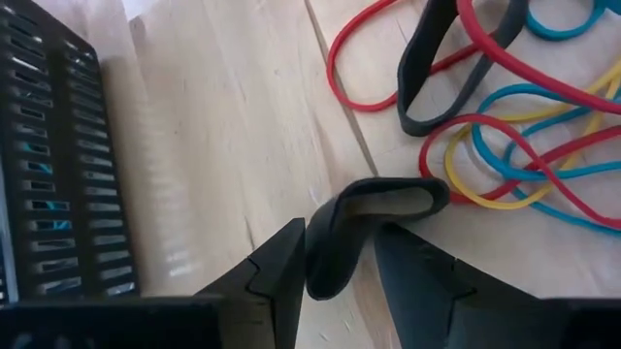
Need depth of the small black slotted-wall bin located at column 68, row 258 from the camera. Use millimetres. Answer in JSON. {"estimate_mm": 108}
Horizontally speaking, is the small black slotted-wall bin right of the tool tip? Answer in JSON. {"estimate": false}
